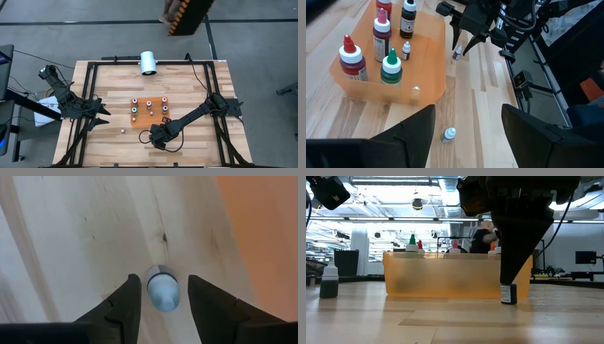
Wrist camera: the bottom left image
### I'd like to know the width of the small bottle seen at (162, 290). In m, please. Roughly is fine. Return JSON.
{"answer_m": 0.02}

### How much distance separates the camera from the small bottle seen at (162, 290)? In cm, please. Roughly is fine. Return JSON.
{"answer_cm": 11}

